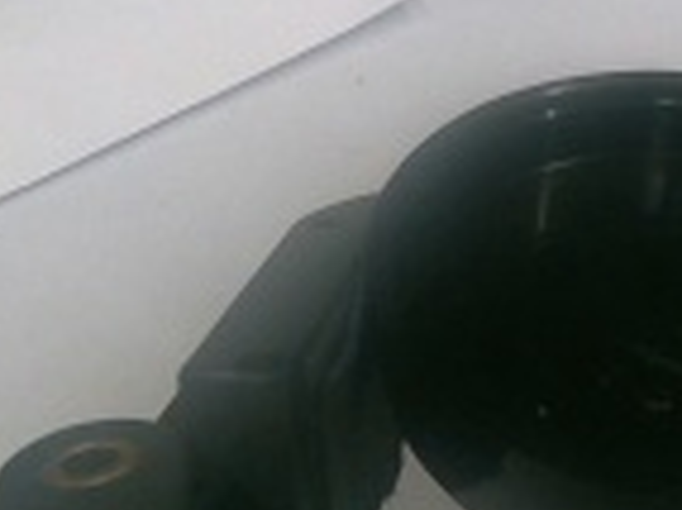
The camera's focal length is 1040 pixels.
Q: Say the depth of point (7, 197).
A: Estimated at 17.4 cm.
Q: Tell me the distance from the viewpoint to point (31, 326).
A: The depth is 16.2 cm.
Q: Depth to point (465, 474), please.
A: 8.5 cm.
Q: What's the z-distance of point (54, 30) from the camera?
A: The camera is 19.2 cm from point (54, 30).
Q: Distance from point (589, 297) to point (169, 16)?
A: Close to 11.2 cm.
Q: From where this photo was taken, how far away is point (169, 16)?
A: 19.4 cm, roughly.
